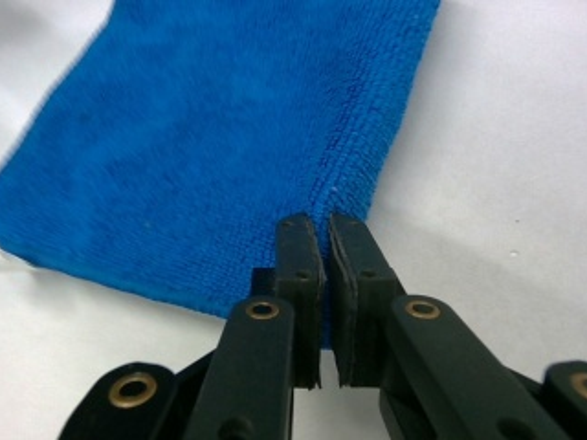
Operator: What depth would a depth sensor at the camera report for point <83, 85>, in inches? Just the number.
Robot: 6.8
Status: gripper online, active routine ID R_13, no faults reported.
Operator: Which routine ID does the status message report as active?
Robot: The active routine ID is R_13.
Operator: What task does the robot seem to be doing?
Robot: Gripping or folding a cloth
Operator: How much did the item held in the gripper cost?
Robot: I can't tell its price from the photo.
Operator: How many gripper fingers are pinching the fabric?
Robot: Two gripper fingers are pinching the fabric.
